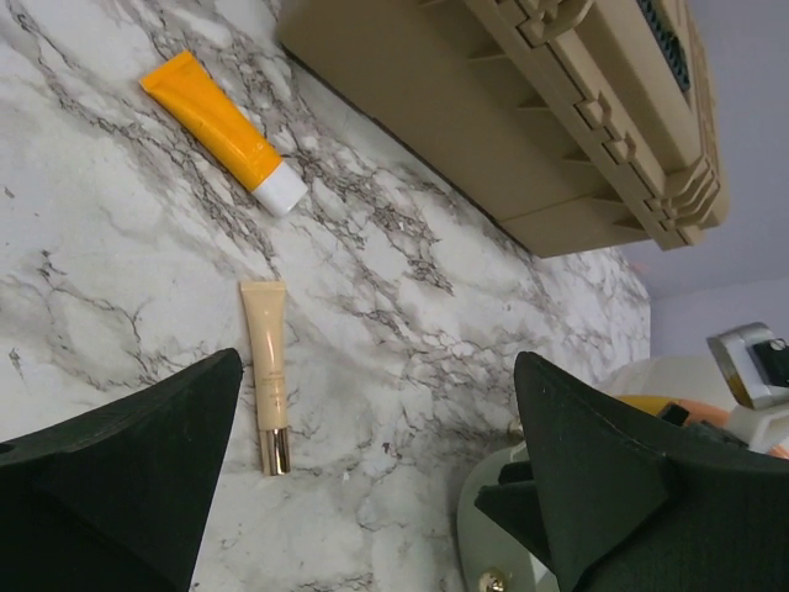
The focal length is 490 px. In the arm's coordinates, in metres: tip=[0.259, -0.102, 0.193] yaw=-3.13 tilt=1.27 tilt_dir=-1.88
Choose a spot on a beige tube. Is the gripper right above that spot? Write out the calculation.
Beige tube: pixel (264, 296)
Going straight down, the gripper lands at: (155, 393)
Gap right in the picture ≈ 0.057 m
Gap up in the picture ≈ 0.066 m
Picture right, in the arm's axes = (cos(yaw), sin(yaw)) = (cos(-3.13), sin(-3.13)) = (-1.000, -0.012)
Picture up, in the arm's axes = (-sin(yaw), cos(yaw)) = (0.012, -1.000)
Move = gap right × picture right + gap up × picture up = 0.057 × (-1.000, -0.012) + 0.066 × (0.012, -1.000) = (-0.056, -0.067) m
New position = tip + move = (0.259, -0.102) + (-0.056, -0.067) = (0.203, -0.169) m
Length of the move = √((-0.056)² + (-0.067)²) = 0.087 m
Lined up (within 0.02 m)? 0.087 ≥ 0.02, so no
